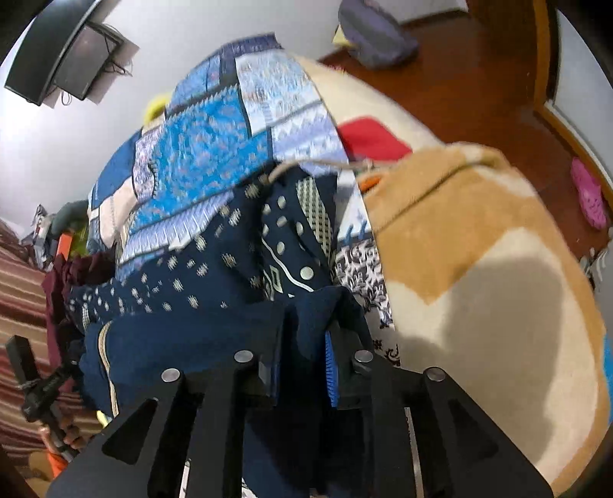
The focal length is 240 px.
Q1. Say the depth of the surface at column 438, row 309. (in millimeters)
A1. 114 millimeters

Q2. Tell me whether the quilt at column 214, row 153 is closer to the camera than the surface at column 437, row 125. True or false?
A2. True

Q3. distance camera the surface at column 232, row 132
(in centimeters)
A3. 33.7 centimeters

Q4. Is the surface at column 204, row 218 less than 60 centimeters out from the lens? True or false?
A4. True

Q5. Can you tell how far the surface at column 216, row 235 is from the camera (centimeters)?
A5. 18.5 centimeters

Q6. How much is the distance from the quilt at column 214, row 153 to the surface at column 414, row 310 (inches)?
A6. 14.3 inches

